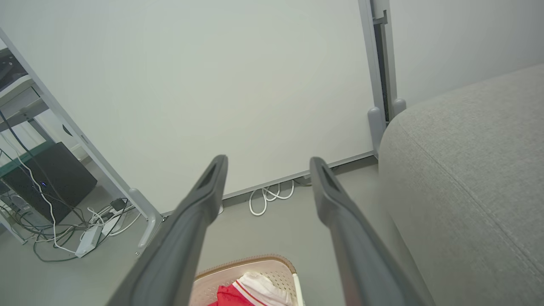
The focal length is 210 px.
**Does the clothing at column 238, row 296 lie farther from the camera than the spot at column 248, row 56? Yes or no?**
No

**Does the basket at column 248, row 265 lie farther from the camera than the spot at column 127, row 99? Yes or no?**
No

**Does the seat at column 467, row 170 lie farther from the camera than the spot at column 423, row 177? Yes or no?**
No

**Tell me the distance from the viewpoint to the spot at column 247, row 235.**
Its depth is about 0.737 meters.

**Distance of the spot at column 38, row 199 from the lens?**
Approximately 1.266 meters.

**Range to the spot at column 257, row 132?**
0.705 meters, roughly.

